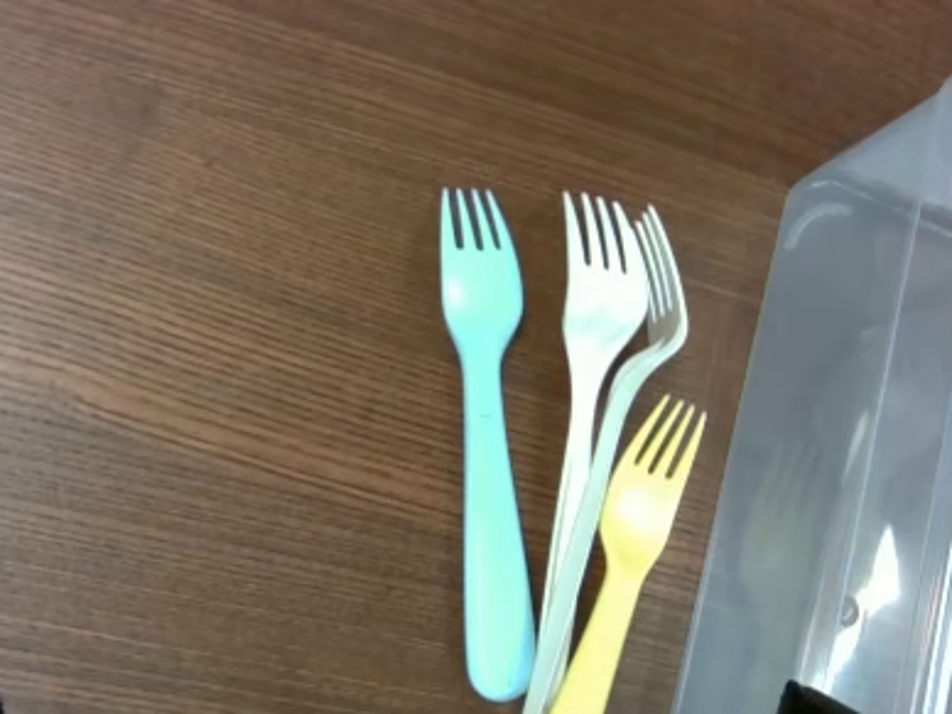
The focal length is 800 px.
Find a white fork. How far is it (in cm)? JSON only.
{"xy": [666, 293], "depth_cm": 25.1}
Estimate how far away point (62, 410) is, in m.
0.22
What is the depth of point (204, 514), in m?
0.23
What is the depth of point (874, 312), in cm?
28.7
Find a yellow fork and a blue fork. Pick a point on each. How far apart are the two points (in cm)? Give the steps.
Yellow fork: at (653, 464), depth ≈ 25.8 cm
Blue fork: at (479, 268), depth ≈ 24.3 cm
Gap in the image plane ≈ 8.4 cm
Depth gap = 25.8 - 24.3 = 1.5 cm
Straight-line distance = √(gap in the image plane² + depth gap²) = √(8.4² + 1.5²) = 8.5 cm
